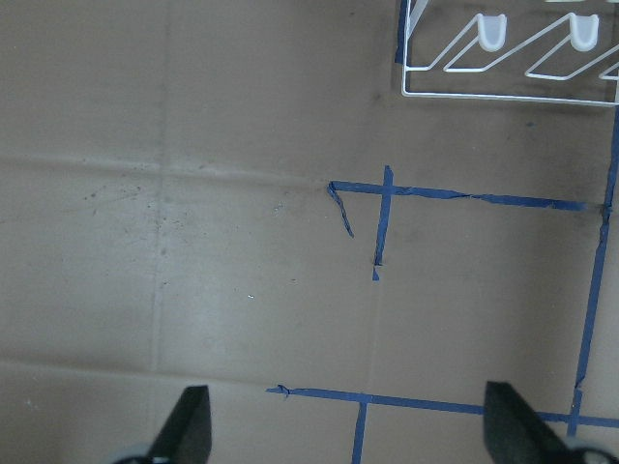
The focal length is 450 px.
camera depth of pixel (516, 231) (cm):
49.1
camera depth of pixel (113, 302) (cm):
52.0
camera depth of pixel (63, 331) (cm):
52.7
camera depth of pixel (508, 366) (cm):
50.7
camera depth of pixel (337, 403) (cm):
52.0
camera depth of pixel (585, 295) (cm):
49.5
